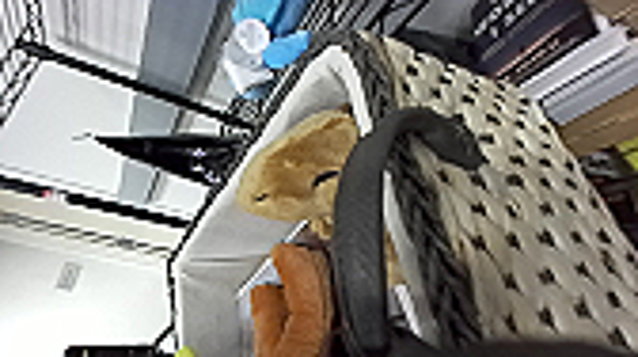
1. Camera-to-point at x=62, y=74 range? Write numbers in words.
ninety-one centimetres
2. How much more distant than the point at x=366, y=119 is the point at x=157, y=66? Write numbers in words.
sixty-nine centimetres
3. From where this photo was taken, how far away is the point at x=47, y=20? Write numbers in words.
seventy-eight centimetres
